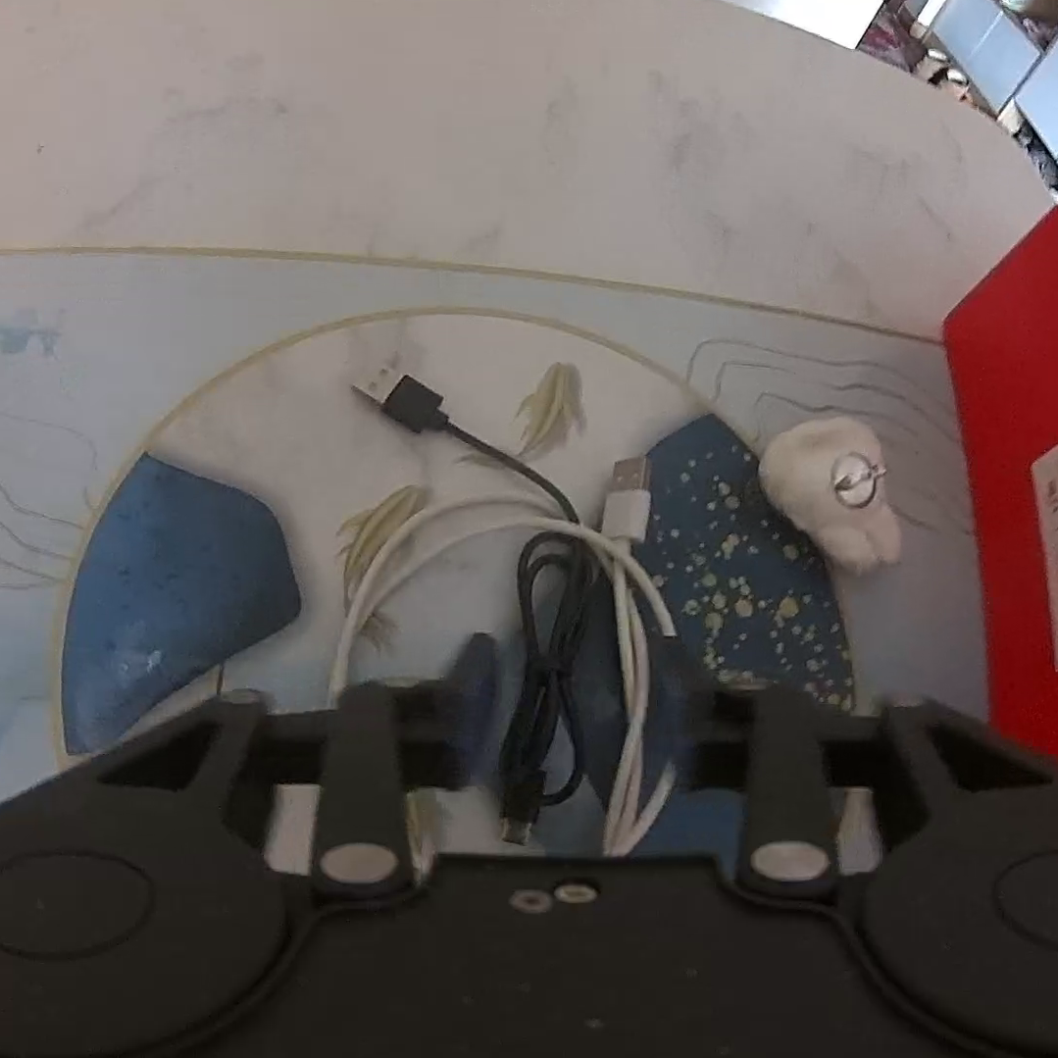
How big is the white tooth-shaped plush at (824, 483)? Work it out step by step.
True size ≈ 4.7 cm
Opposite edges: (810, 422), (844, 569)
Size in the image = sqrt((844 - 810)^2 + (569 - 422)^2) = 151 px
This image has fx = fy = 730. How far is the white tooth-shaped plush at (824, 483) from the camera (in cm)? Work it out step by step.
Depth = focal length * true size / size in the image = 730 * 4.7 / 151 = 22.7 cm
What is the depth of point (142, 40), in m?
0.255
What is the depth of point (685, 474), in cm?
22.9
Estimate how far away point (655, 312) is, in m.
0.255
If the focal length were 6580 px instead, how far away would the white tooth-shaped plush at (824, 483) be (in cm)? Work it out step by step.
Depth = focal length * true size / size in the image = 6580 * 4.7 / 151 = 204.8 cm
